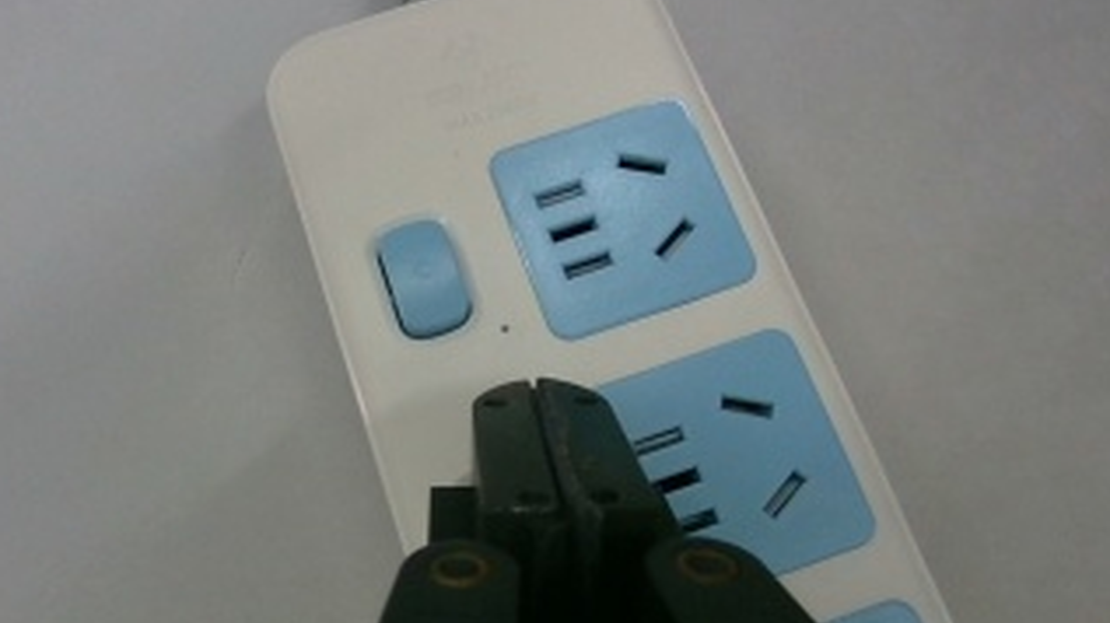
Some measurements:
Q1. Give me the width of the small blue switch at x=418, y=267, please. In centimetres, please. Digits only.
A1. 1.2

Q2. how long is the small blue switch at x=418, y=267
In centimetres, please. Digits only.
A2. 1.8

Q3. Estimate depth: the power strip. In centimetres, please. Digits only.
A3. 12.2

Q4. Tell me the distance from the viewpoint to the small blue switch at x=418, y=267. In centimetres, please. Digits only.
A4. 12.0

